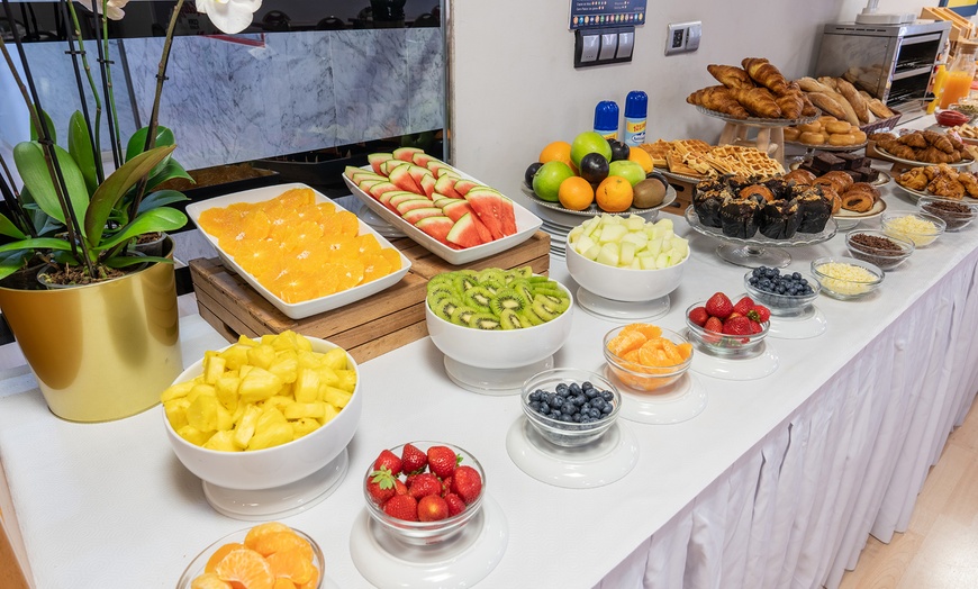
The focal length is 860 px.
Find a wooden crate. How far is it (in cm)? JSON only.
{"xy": [352, 319], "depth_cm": 124.7}
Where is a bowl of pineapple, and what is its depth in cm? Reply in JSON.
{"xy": [264, 422], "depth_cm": 95.3}
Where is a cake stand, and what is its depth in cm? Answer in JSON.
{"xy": [759, 244], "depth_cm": 157.5}
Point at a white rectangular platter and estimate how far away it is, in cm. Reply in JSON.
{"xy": [268, 295], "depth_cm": 120.2}
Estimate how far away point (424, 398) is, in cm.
121.0
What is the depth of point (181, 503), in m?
1.021
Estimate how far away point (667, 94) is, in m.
2.256
